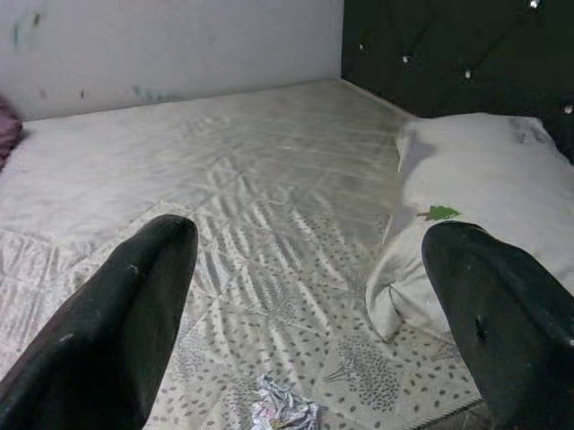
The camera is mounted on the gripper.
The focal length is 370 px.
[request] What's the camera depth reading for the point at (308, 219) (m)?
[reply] 0.757 m
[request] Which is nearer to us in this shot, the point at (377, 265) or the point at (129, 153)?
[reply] the point at (377, 265)
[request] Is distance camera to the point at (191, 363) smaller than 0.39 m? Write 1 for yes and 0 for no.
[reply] 0
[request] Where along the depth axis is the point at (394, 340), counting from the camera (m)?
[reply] 0.512 m
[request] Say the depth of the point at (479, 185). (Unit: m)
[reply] 0.557 m
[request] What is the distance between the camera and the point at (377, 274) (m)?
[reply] 0.523 m
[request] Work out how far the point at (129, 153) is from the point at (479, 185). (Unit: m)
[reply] 0.889 m
